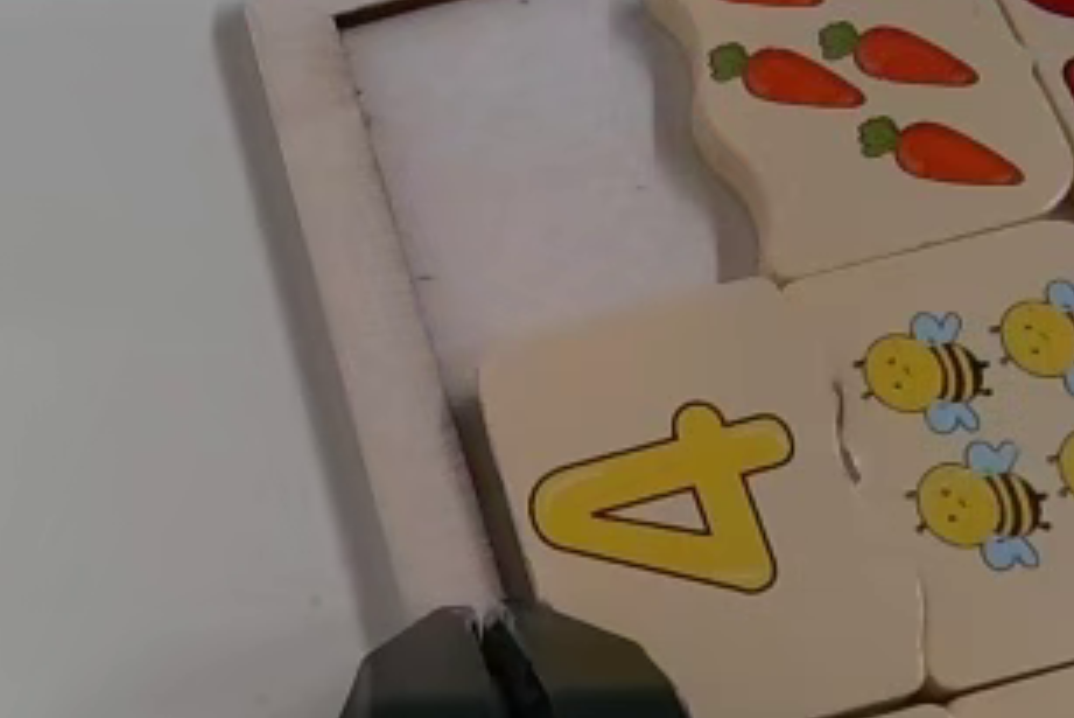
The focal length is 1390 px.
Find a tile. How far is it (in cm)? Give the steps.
Location: (865, 96)
Endpoints: (697, 137), (1007, 27)
Span in pixels = √((1007 - 697)² + (137 - 27)²) = 329 px
Actual span ≈ 2.9 cm
Distance = focal length × actual span / span in pixels = 1390 × 2.9 / 329 = 12.3 cm
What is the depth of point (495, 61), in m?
0.128
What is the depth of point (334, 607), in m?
0.111
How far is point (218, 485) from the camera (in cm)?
11.6
